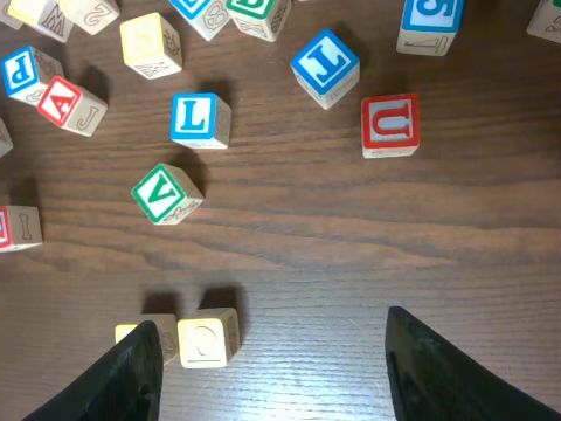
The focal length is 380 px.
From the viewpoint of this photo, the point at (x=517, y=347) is 22.6 cm away.
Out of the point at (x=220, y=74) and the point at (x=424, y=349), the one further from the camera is the point at (x=220, y=74).
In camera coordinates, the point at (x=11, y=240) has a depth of 26.4 cm.
